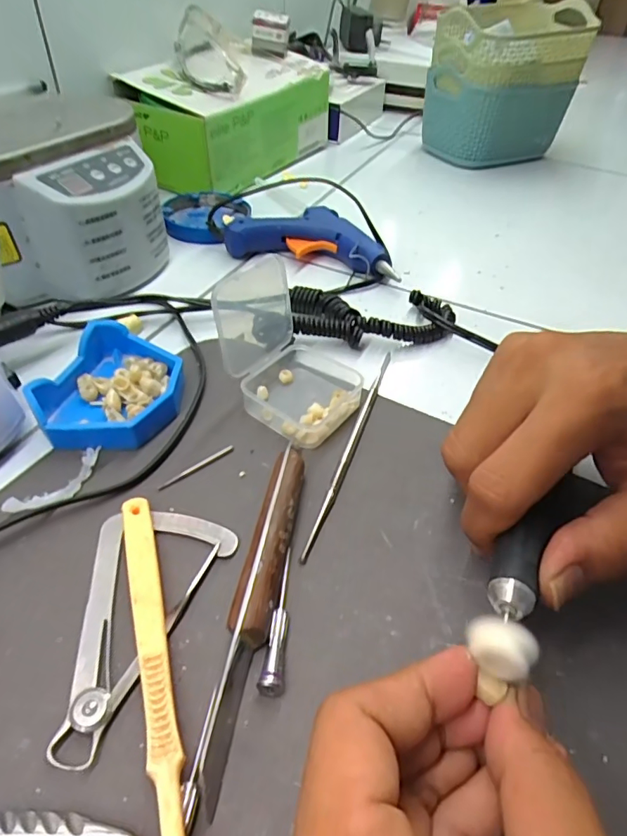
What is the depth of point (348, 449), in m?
0.269
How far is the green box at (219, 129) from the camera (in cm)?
52.8
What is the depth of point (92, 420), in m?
0.262
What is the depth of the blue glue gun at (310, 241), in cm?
41.9
